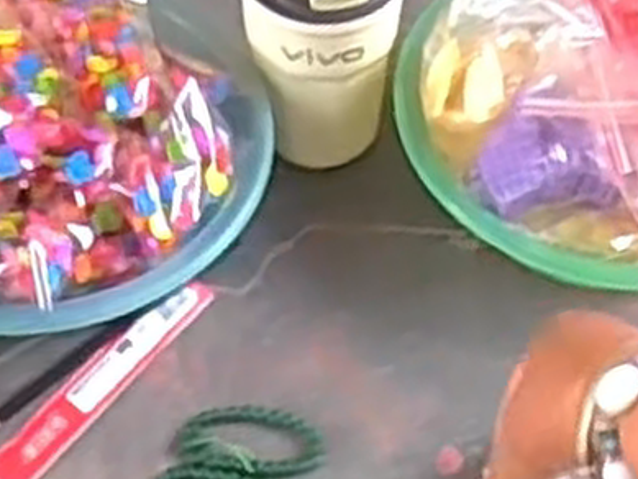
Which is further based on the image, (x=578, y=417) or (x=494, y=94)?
(x=494, y=94)

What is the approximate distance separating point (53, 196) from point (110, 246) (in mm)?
37

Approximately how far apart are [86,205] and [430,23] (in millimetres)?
216

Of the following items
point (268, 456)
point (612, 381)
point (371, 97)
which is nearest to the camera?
point (612, 381)

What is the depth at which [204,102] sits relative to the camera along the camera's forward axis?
2.210ft

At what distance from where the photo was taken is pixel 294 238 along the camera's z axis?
2.367 feet

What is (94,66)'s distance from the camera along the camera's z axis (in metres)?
0.662

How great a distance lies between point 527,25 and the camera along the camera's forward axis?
0.703 metres

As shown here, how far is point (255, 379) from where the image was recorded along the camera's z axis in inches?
26.74

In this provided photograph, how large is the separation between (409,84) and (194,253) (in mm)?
151

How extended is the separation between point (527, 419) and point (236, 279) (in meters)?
0.274

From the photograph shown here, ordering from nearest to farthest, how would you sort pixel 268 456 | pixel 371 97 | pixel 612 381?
pixel 612 381, pixel 268 456, pixel 371 97

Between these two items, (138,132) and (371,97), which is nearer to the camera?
(138,132)

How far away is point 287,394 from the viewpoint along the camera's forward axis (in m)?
0.675

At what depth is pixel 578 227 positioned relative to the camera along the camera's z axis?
2.256ft

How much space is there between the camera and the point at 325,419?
2.191 ft

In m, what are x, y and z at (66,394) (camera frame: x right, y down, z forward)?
(-0.130, 0.080, 0.669)

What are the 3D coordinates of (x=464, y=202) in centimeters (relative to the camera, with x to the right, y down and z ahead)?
(7.6, -1.9, 67.3)

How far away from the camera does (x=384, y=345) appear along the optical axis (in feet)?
2.266

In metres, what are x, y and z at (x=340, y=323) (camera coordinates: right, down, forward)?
(0.012, 0.045, 0.697)

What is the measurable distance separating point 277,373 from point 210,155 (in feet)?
0.389

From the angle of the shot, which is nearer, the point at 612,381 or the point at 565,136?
the point at 612,381

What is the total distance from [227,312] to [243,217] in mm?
58
